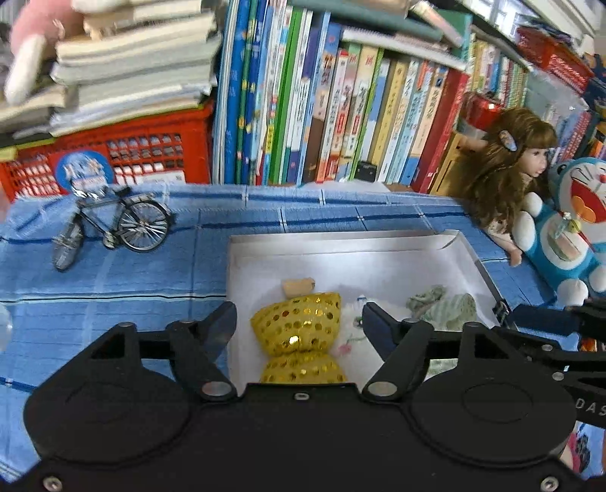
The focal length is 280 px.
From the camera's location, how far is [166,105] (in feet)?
0.824

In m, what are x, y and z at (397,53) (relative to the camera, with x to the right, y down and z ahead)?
(0.136, -0.265, 0.324)

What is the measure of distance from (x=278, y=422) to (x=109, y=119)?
1.081ft

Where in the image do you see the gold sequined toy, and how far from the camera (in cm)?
(299,329), 21.0 cm

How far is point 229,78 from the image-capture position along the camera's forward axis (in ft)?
0.940

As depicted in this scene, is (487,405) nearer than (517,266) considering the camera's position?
Yes

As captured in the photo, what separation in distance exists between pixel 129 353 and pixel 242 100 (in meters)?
0.317

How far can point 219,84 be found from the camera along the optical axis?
0.940 ft

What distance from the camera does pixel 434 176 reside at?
453mm

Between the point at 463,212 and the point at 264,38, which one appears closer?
the point at 264,38

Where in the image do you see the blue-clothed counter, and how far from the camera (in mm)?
(113, 272), 265 mm

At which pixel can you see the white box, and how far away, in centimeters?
(378, 242), 33.1 centimeters

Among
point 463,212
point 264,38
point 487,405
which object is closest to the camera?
point 487,405

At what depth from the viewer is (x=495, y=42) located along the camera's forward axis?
321 millimetres

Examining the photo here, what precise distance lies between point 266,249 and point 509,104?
0.554m

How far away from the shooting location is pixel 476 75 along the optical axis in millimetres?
371

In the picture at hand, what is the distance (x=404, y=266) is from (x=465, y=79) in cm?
29.6

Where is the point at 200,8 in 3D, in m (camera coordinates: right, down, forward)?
(-0.111, -0.254, 0.219)

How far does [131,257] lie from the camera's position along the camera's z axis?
0.285 m

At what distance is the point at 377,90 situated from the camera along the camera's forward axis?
36.7cm
